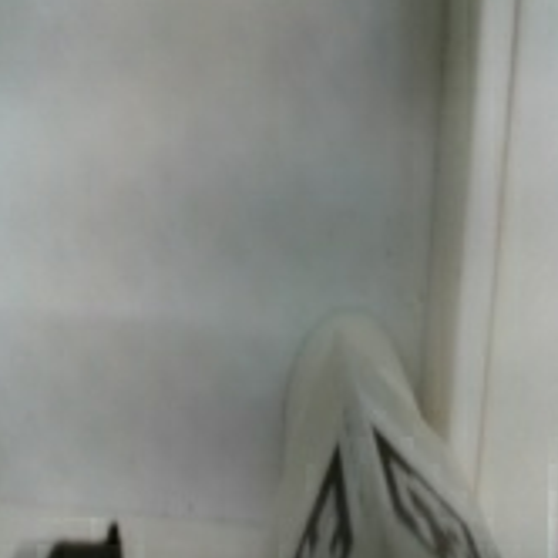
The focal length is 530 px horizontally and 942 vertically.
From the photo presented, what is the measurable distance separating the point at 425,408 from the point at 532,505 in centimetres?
2.7

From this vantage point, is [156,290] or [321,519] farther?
[156,290]

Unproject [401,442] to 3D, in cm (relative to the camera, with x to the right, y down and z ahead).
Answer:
(2.2, 1.7, 9.5)

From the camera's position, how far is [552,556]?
11.5cm

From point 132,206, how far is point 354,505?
7.9 cm

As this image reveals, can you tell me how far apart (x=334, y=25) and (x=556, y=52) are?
0.049 metres

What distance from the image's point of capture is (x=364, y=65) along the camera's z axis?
0.128 metres

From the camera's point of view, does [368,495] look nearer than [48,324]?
Yes

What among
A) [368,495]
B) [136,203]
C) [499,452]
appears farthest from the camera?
[136,203]

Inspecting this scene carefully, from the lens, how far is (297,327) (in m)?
0.136

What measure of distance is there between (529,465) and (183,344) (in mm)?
84

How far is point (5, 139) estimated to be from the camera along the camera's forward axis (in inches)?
5.20

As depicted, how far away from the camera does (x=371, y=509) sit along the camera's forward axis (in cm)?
7.3

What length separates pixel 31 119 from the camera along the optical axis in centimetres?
13.1

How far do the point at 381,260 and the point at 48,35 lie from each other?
85mm

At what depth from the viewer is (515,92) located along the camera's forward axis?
0.104 m

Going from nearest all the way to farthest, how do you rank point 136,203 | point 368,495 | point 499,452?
point 368,495, point 499,452, point 136,203

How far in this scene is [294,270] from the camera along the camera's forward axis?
135 millimetres

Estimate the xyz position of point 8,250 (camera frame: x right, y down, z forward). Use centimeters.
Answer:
(-6.6, -0.4, 13.5)

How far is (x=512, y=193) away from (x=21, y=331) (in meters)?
0.118

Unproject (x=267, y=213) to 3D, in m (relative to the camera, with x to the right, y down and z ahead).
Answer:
(-0.003, -0.009, 0.133)

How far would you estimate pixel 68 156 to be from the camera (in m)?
0.132

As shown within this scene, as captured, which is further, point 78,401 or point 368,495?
point 78,401
